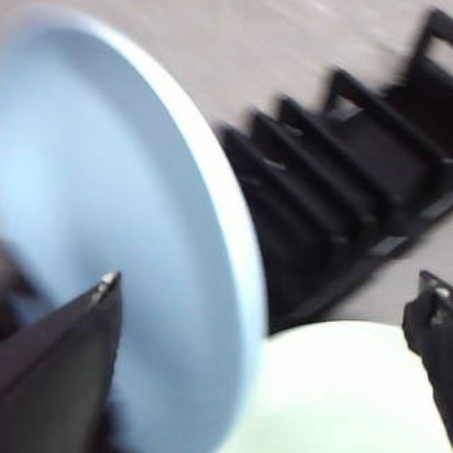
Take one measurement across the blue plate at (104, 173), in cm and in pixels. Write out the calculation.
Physical size ≈ 18.7 cm
Edges: (12, 31), (238, 413)
Apparent size = √((238 - 12)² + (413 - 31)²) = 444 px
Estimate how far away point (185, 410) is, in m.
0.28
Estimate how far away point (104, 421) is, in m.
0.30
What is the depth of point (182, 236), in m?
0.27
